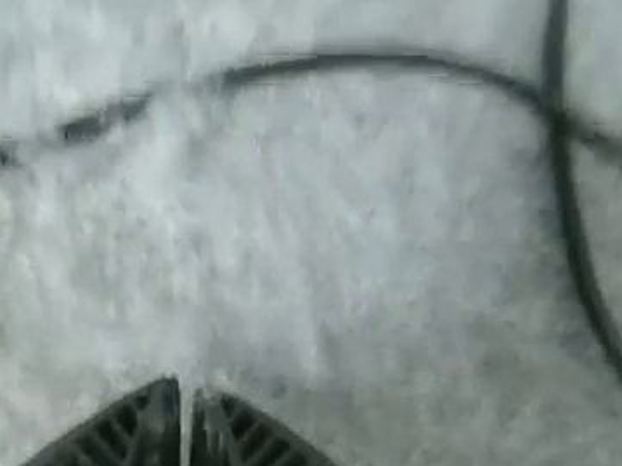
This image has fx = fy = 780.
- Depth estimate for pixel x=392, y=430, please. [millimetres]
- Estimated at 143 millimetres.
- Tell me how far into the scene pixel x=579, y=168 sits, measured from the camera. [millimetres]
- Estimated at 157 millimetres.
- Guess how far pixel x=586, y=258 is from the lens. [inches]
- It's 6.0 inches away.
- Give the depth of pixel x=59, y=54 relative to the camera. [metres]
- Estimated at 0.137 metres.
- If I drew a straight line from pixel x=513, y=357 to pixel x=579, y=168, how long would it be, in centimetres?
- 3.8 centimetres or so.
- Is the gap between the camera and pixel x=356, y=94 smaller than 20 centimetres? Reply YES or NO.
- YES
